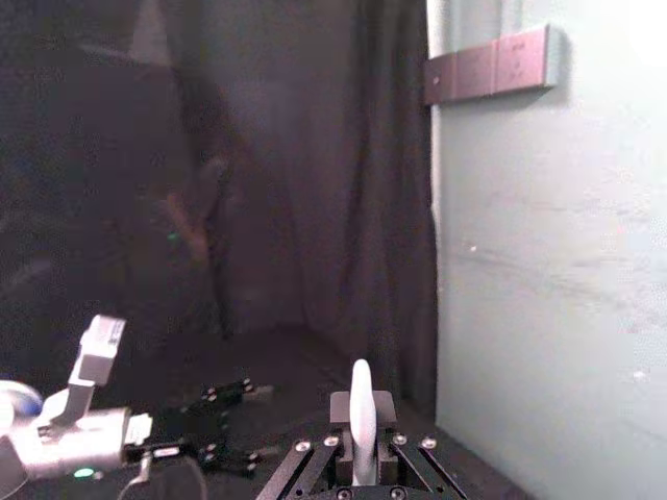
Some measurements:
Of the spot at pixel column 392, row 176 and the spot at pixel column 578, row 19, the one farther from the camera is the spot at pixel column 392, row 176.
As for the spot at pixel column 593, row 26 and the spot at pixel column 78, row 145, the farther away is the spot at pixel column 78, row 145.
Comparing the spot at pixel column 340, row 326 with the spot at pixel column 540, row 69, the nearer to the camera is the spot at pixel column 540, row 69.
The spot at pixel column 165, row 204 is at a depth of 32 in.
